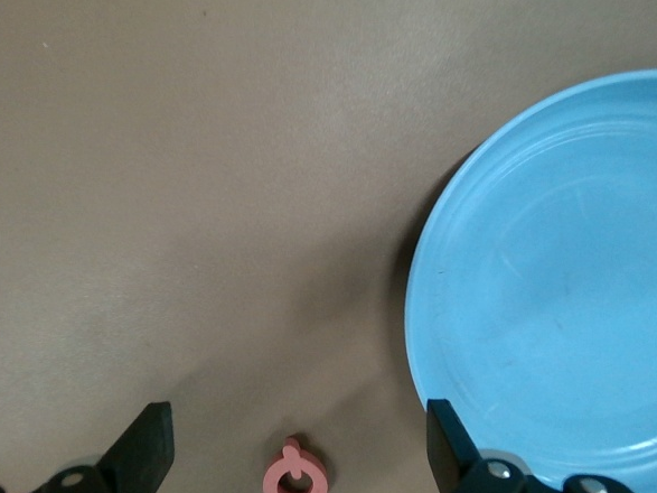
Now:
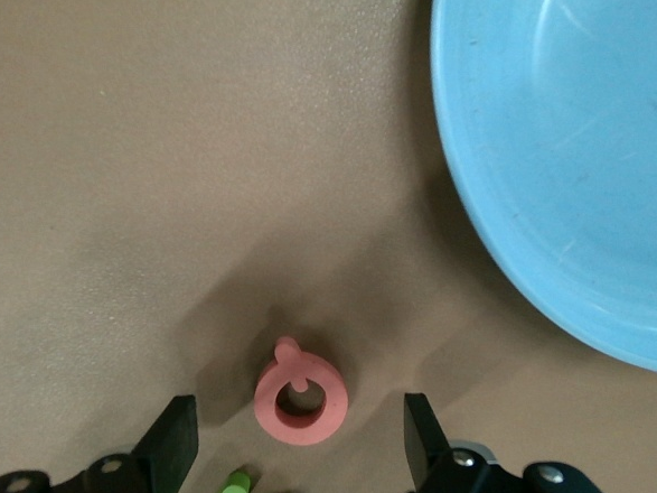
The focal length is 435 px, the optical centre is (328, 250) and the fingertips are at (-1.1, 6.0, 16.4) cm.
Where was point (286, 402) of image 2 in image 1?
[285, 482]
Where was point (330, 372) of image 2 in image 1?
[318, 468]
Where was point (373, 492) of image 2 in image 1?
out of view
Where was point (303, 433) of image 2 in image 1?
out of view
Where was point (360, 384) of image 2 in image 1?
[338, 480]
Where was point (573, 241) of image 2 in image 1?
[497, 405]
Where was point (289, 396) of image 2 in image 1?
[288, 479]
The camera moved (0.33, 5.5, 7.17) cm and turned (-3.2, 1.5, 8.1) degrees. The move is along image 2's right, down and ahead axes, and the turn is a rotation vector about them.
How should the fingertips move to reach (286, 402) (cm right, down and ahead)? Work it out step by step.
Match in image 1: (285, 482)
Lens distortion: small
Without the rotation = (285, 482) rotated by (3.2, -1.5, -8.1) degrees = (305, 457)
Parallax in y = 457 - 402 = 55 px
Pixels from centre = 457 - 250 = 207 px
Depth = (focal length * move down - pixels from centre * move ahead) / parallax = (435 * 5.5 - 207 * 7.17) / 55 = (2392.5 - 1484.19) / 55 = 908.31 / 55 = 16.5 cm
Right of the camera = (x - centre x) * depth / focal length = (286 - 328) * 16.5 / 435 = -1.6 cm
Down from the camera = (y - centre y) * depth / focal length = (402 - 250) * 16.5 / 435 = 5.8 cm
From the fingertips = (right, down, depth) - fingertips = (-1.6, 5.8, 16.5) - (-1.1, 6.0, 16.4) = (-0.5, -0.2, 0.1) cm
Is that point where the fingertips would close? yes
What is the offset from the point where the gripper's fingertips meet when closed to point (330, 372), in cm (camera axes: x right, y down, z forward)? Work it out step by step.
Match in image 1: (318, 468)
Lens distortion: small
Without the rotation = (318, 468) rotated by (3.2, -1.5, -8.1) degrees = (335, 439)
Parallax in y = 439 - 372 = 67 px
Pixels from centre = 439 - 250 = 189 px
Depth = (focal length * move down - pixels from centre * move ahead) / parallax = (435 * 5.5 - 189 * 7.17) / 67 = (2392.5 - 1355.13) / 67 = 1037.37 / 67 = 15.5 cm
Right of the camera = (x - centre x) * depth / focal length = (330 - 328) * 15.5 / 435 = 0.1 cm
Down from the camera = (y - centre y) * depth / focal length = (372 - 250) * 15.5 / 435 = 4.3 cm
From the fingertips = (right, down, depth) - fingertips = (0.1, 4.3, 15.5) - (-1.1, 6.0, 16.4) = (1.2, -1.7, -0.9) cm
Is that point where the fingertips would close? maybe
